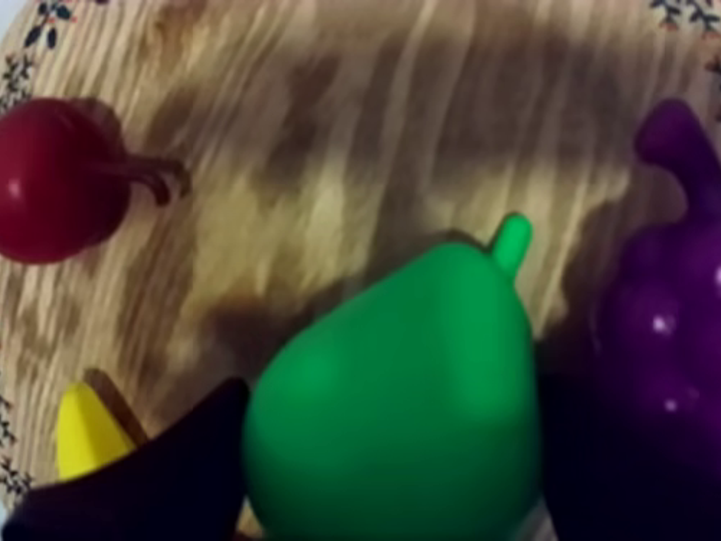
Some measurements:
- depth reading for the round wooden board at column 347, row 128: 14.5 cm.
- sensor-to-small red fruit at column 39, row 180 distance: 12.3 cm.
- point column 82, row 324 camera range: 16.6 cm.
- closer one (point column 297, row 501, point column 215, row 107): Point column 297, row 501.
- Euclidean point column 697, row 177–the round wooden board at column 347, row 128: 8.8 cm.
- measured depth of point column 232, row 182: 15.2 cm.
